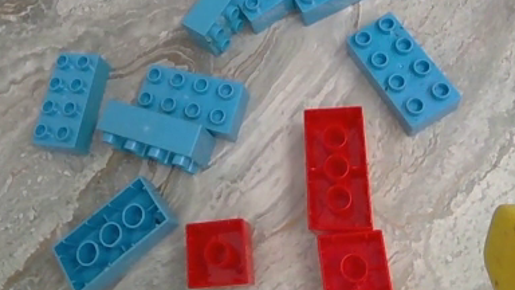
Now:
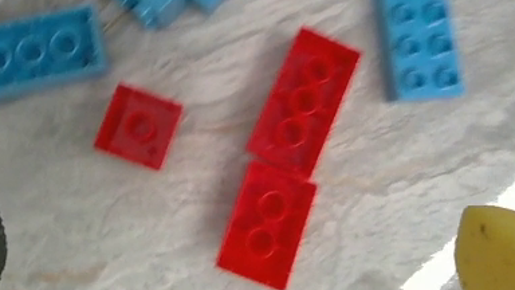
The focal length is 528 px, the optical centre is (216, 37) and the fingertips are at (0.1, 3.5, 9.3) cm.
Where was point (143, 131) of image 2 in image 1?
[225, 257]
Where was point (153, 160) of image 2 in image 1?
[244, 278]
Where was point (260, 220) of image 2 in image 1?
[350, 284]
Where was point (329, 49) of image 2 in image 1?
[334, 116]
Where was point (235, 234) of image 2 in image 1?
out of view
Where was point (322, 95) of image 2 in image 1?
[348, 156]
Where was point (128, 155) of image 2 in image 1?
[222, 283]
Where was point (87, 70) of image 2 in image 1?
[160, 228]
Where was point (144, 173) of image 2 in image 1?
out of view
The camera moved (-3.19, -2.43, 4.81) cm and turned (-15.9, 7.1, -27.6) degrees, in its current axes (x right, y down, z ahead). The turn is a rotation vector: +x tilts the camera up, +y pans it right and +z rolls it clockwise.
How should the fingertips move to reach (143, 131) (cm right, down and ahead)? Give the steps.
Same point in image 1: (225, 257)
Lens distortion: small
Corrected for the turn = (225, 257) rotated by (15.9, -7.1, 27.6) degrees = (99, 72)
Disparity in y = 72 − 131 = -59 px
Pixels from centre = 72 − 37 = 35 px
Depth = (focal length × move down − pixels from centre × move ahead) / disparity = (528 × (-2.43) − 35 × 4.81) / (-59) = (-1283.04 − 168.35) / (-59) = -1451.39 / (-59) = 24.6 cm
Right of the camera = (x − centre x) × depth / focal length = (143 − 216) × 24.6 / 528 = -3.4 cm
Down from the camera = (y − centre y) × depth / focal length = (131 − 37) × 24.6 / 528 = 4.4 cm
Offset = (right, down, depth) − fingertips = (-3.4, 4.4, 24.6) − (0.1, 3.5, 9.3) = (-3.5, 0.9, 15.3) cm
Would the fingertips close on that exact spot? no
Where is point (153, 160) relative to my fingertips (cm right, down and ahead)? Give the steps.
Same point in image 1: (244, 278)
Lens distortion: small
Corrected for the turn = (244, 278) rotated by (15.9, -7.1, 27.6) degrees = (107, 96)
Disparity in y = 96 − 160 = -64 px
Pixels from centre = 96 − 37 = 59 px
Depth = (focal length × move down − pixels from centre × move ahead) / disparity = (528 × (-2.43) − 59 × 4.81) / (-64) = (-1283.04 − 283.79) / (-64) = -1566.83 / (-64) = 24.5 cm
Right of the camera = (x − centre x) × depth / focal length = (153 − 216) × 24.5 / 528 = -2.9 cm
Down from the camera = (y − centre y) × depth / focal length = (160 − 37) × 24.5 / 528 = 5.7 cm
Offset = (right, down, depth) − fingertips = (-2.9, 5.7, 24.5) − (0.1, 3.5, 9.3) = (-3.0, 2.2, 15.2) cm
Would the fingertips close on that exact spot? no
